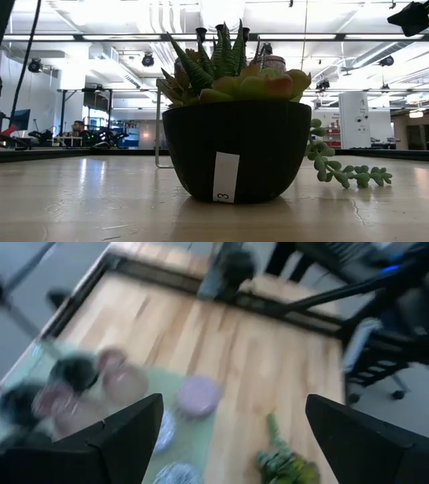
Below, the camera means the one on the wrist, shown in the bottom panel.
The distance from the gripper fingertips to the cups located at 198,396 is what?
20.7 cm

